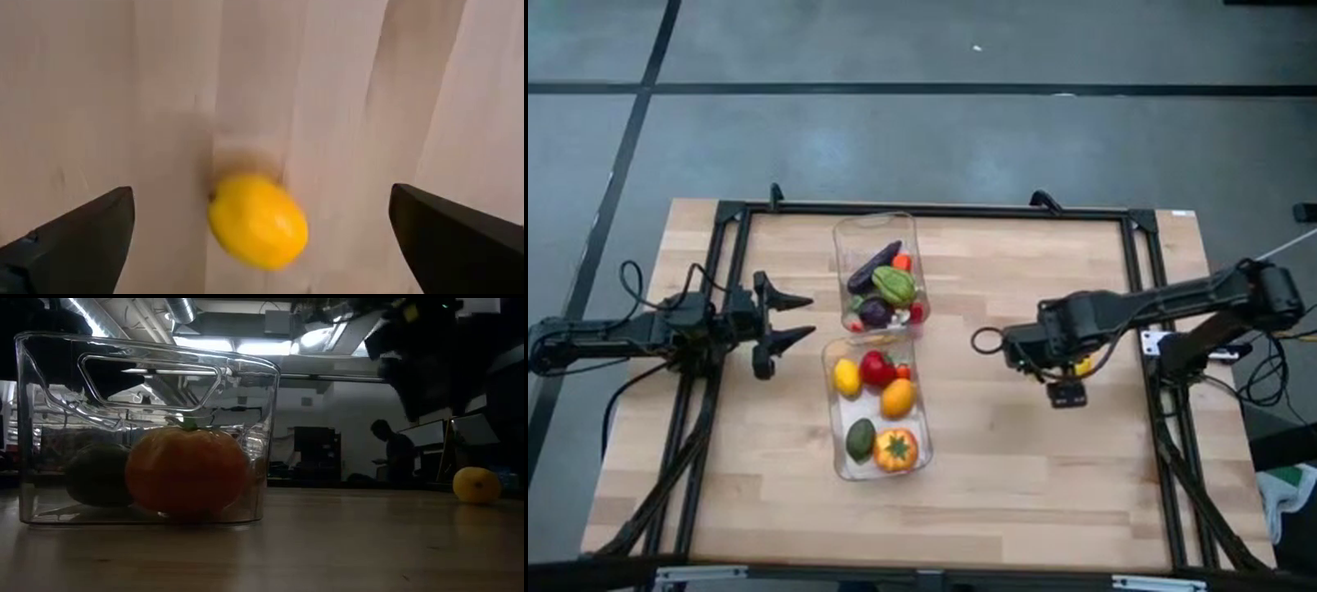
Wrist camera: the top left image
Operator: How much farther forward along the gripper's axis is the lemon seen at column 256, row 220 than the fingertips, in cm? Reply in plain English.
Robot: The along-axis distance from the fingertips to the lemon seen at column 256, row 220 works out to 7.9 centimeters.
